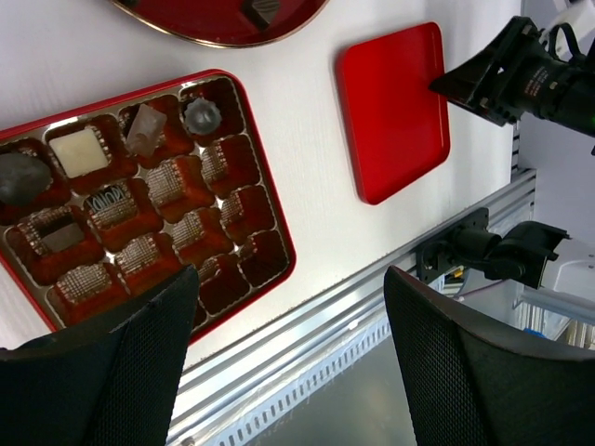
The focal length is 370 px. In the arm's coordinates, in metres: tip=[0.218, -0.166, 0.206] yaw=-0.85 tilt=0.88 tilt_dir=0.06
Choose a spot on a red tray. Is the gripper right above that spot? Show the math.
Red tray: pixel (395, 120)
Going straight down, the gripper lands at: (160, 211)
Offset right in the image ~ 0.302 m
Offset up in the image ~ 0.078 m
Image right, in the arm's axes = (cos(yaw), sin(yaw)) = (cos(-0.85), sin(-0.85)) = (0.660, -0.751)
Image up, in the arm's axes = (-sin(yaw), cos(yaw)) = (0.751, 0.660)
Move = offset right * image right + offset up * image up = 0.302 * (0.660, -0.751) + 0.078 * (0.751, 0.660) = (0.258, -0.175) m
New position = tip + move = (0.218, -0.166) + (0.258, -0.175) = (0.476, -0.341) m
Distance to move = sqrt(0.258**2 + (-0.175)**2) = 0.312 m
Lined up (within 0.02 m)? 0.312 >= 0.02, so no
